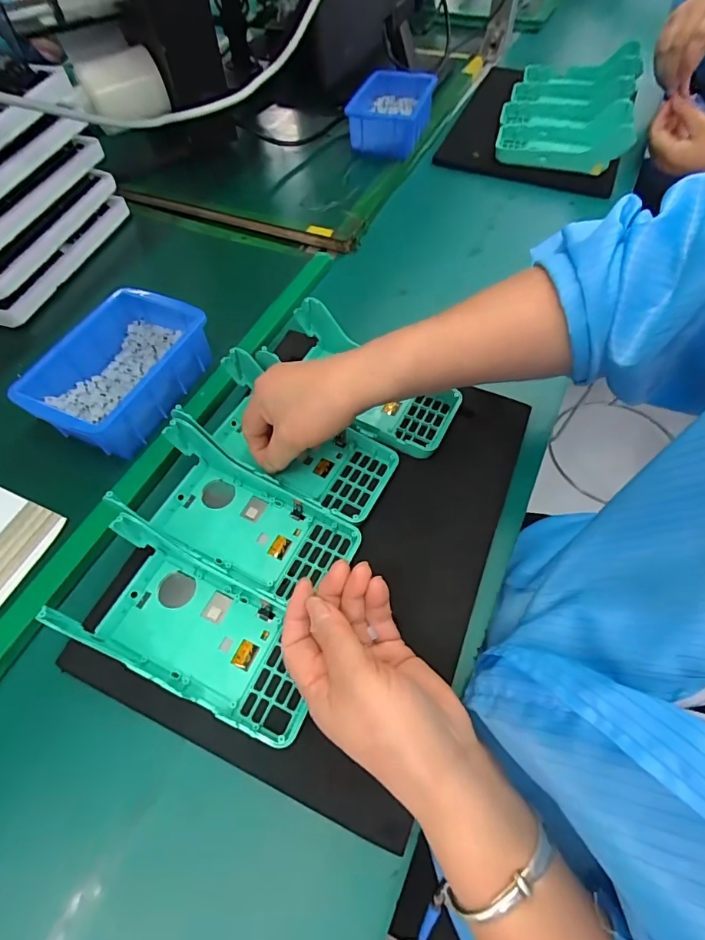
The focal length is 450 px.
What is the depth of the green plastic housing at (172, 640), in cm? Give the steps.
Endpoints: (41, 609), (290, 745)
Real size: about 18.9 cm
Size in pixels = sqrt((290 - 41)^2 + (745 - 609)^2) = 284 px
Distance = focal length * real size / size in pixels = 450 * 18.9 / 284 = 29.9 cm
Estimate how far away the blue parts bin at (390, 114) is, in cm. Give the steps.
Endpoints: (344, 111), (431, 111)
Real size: about 12.9 cm
Size in pixels = 431 - 344 = 87 px
Distance = focal length * real size / size in pixels = 450 * 12.9 / 87 = 66.7 cm
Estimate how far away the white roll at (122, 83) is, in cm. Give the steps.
Endpoints: (87, 102), (162, 78)
Real size: about 10.3 cm
Size in pixels = sqrt((162 - 87)^2 + (102 - 78)^2) = 79 px
Distance = focal length * real size / size in pixels = 450 * 10.3 / 79 = 58.7 cm
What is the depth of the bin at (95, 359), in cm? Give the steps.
Endpoints: (174, 299), (62, 434)
Real size: about 15.6 cm
Size in pixels = sqrt((174 - 62)^2 + (434 - 299)^2) = 175 px
Distance = focal length * real size / size in pixels = 450 * 15.6 / 175 = 40.1 cm
